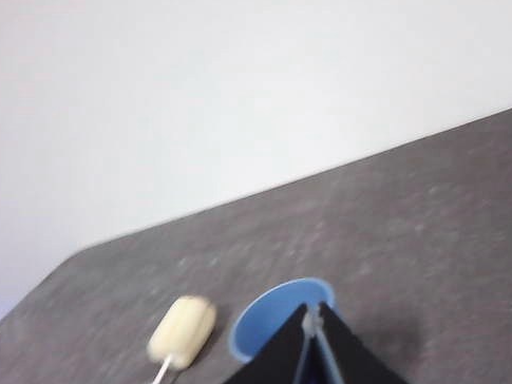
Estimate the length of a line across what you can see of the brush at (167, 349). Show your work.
Physical size ≈ 5.0 cm
Opposite edges: (151, 339), (189, 364)
Size in pixels = √((189 − 151)² + (364 − 339)²) = 45 px
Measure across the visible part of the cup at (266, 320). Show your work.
Physical size ≈ 8.5 cm
Opposite edges: (228, 343), (328, 285)
Size in pixels = √((328 − 228)² + (343 − 285)²) = 116 px
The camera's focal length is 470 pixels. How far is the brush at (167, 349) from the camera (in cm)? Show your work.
Depth = focal length × physical size / size in pixels = 470 × 5.0 / 45 = 52.2 cm
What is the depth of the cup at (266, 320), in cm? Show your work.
Depth = focal length × physical size / size in pixels = 470 × 8.5 / 116 = 34.4 cm
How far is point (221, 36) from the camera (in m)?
0.742
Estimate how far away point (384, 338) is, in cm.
43.1
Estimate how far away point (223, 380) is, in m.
0.479
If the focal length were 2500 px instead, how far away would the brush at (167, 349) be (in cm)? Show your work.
Depth = focal length × physical size / size in pixels = 2500 × 5.0 / 45 = 277.8 cm
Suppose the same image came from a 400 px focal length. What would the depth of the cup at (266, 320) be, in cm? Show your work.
Depth = focal length × physical size / size in pixels = 400 × 8.5 / 116 = 29.3 cm
